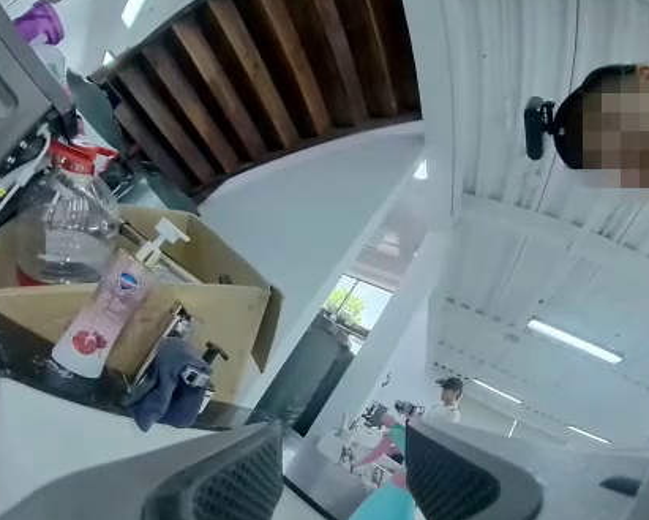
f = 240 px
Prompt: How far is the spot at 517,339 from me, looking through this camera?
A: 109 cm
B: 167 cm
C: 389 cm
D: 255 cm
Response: D

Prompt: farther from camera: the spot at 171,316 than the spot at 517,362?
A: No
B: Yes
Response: A

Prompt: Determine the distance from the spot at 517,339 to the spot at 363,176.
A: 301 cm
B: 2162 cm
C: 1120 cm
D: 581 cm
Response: A

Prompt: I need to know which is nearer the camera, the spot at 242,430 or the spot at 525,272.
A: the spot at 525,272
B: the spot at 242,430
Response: B

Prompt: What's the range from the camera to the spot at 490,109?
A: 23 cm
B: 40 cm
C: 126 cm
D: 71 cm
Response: C

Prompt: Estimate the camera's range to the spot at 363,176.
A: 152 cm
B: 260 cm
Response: A

